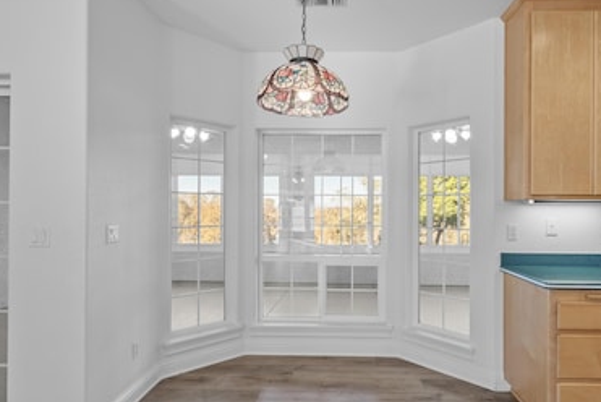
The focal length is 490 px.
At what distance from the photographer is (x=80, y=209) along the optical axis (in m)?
2.88

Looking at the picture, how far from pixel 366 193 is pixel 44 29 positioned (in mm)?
2806

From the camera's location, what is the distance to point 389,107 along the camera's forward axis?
4526 millimetres

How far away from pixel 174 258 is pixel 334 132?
6.00 ft

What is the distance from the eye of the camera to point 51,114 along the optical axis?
2.91m

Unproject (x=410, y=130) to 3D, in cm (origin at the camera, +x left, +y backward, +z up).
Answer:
(-100, -440, 62)

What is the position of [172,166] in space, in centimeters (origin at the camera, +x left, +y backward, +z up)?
(106, -422, 28)

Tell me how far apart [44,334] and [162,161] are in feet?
5.39

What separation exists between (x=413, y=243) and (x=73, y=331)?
9.17 feet

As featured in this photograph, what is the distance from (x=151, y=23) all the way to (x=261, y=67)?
1.09m

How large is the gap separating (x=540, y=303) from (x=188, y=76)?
3.20m

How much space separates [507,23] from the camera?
3.66 m

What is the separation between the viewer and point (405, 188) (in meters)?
4.41

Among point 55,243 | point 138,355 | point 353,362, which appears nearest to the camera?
point 55,243

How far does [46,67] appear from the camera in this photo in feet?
9.62

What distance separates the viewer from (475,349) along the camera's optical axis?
3.75 meters

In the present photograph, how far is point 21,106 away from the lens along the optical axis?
9.60 feet

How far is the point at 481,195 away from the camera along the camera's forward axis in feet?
12.4

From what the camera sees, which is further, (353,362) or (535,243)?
(353,362)

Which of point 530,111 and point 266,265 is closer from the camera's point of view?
point 530,111

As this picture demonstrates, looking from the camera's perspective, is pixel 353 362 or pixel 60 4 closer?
pixel 60 4

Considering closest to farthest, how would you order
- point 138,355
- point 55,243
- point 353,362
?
1. point 55,243
2. point 138,355
3. point 353,362

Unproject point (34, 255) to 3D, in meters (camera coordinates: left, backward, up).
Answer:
(1.51, -2.88, -0.32)
